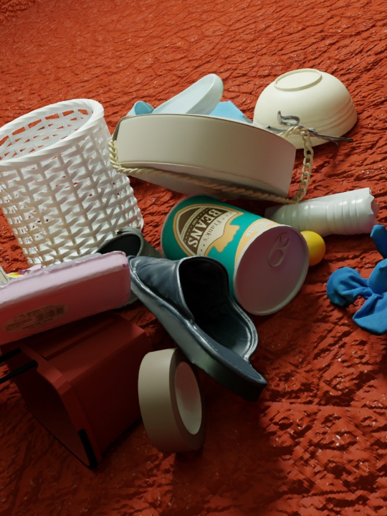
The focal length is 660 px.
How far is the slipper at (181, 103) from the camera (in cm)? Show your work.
Edge pixels: (110, 159), (221, 81)
Actual span parallel to the image plane ≈ 21.8 cm
Span in the image = √((221 - 110)² + (159 - 81)²) = 136 px
Distance from the camera = focal length · actual span / span in the image = 660 · 21.8 / 136 = 105.8 cm
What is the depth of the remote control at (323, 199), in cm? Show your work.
Edge pixels: (265, 210), (378, 206)
Actual span parallel to the image plane ≈ 14.0 cm
Span in the image = √((378 - 265)² + (210 - 206)²) = 113 px
Distance from the camera = focal length · actual span / span in the image = 660 · 14.0 / 113 = 81.8 cm
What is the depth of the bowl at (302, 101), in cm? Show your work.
Edge pixels: (256, 101), (357, 114)
Actual span parallel to the image plane ≈ 14.8 cm
Span in the image = √((357 - 256)² + (114 - 101)²) = 102 px
Distance from the camera = focal length · actual span / span in the image = 660 · 14.8 / 102 = 95.8 cm
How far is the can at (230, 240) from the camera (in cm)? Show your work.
Edge pixels: (174, 205), (299, 291)
Actual span parallel to the image plane ≈ 17.1 cm
Span in the image = √((299 - 174)² + (291 - 205)²) = 152 px
Distance from the camera = focal length · actual span / span in the image = 660 · 17.1 / 152 = 74.3 cm
